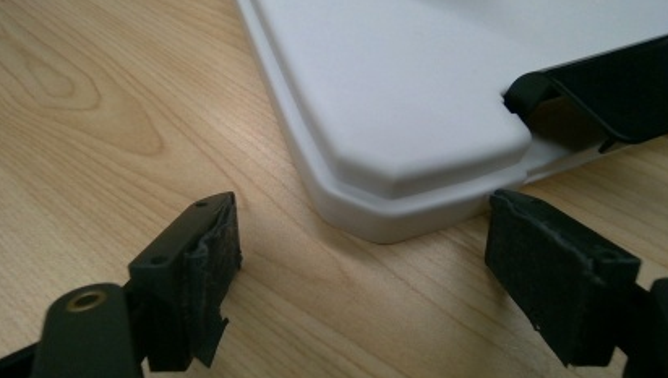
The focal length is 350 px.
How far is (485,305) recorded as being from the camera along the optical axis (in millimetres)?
99

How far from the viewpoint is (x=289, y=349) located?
92 mm

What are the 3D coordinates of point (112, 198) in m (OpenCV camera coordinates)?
(-0.072, 0.003, 0.113)

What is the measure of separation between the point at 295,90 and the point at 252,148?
0.030m

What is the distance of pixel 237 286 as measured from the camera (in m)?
0.100

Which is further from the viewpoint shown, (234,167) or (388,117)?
(234,167)

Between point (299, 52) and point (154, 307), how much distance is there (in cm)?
7.9

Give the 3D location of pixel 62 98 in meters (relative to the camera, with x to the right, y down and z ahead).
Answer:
(-0.105, -0.035, 0.134)

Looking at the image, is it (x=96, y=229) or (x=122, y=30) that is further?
(x=122, y=30)

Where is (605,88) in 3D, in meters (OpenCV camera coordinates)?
(0.068, -0.025, 0.088)

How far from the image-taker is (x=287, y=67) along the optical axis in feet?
0.352

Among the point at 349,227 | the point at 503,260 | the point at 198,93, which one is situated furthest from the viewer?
the point at 198,93

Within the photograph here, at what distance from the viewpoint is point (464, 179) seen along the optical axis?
0.094 meters

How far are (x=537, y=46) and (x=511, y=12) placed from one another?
0.017 metres

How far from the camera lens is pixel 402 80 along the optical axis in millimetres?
101

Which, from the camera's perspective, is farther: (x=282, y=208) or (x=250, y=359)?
(x=282, y=208)

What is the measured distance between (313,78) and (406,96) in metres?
0.027

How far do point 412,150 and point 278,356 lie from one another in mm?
64

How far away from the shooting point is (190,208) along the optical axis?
0.265 ft

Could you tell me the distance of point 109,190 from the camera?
0.376ft

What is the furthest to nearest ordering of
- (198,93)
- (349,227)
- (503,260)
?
(198,93) > (349,227) > (503,260)

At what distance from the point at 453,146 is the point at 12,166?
0.143 meters

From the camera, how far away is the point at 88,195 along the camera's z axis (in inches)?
4.47
